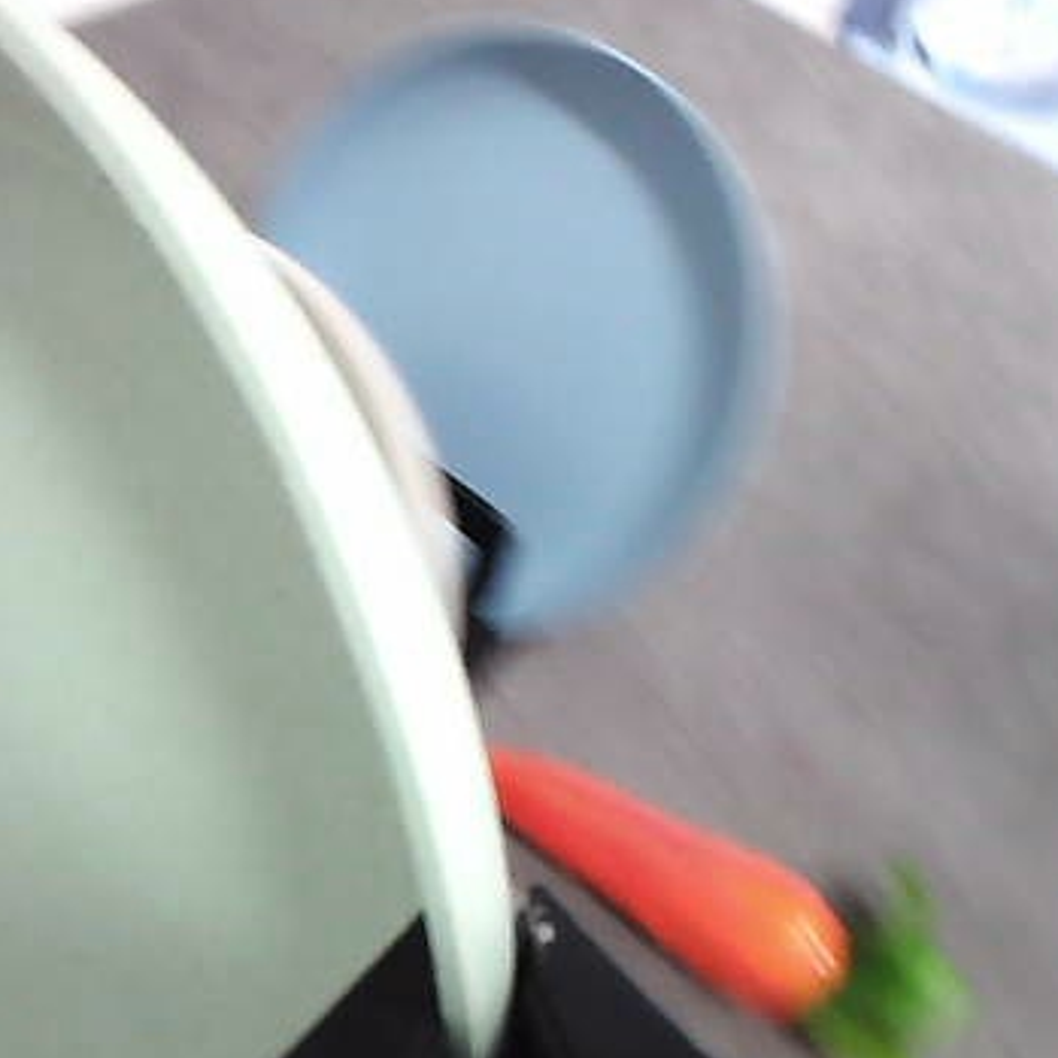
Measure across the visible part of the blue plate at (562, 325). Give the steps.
Real span: about 19.3 cm
Edge pixels: (416, 46), (685, 545)
Span in pixels = sqrt((685 - 416)^2 + (545 - 46)^2) = 567 px
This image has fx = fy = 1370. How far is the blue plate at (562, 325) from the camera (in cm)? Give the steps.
Distance from the camera = focal length * real span / span in pixels = 1370 * 19.3 / 567 = 46.6 cm
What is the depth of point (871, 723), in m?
0.53
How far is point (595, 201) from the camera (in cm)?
47.4
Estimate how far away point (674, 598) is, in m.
0.56
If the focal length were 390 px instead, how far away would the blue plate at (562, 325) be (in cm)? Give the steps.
Distance from the camera = focal length * real span / span in pixels = 390 * 19.3 / 567 = 13.3 cm
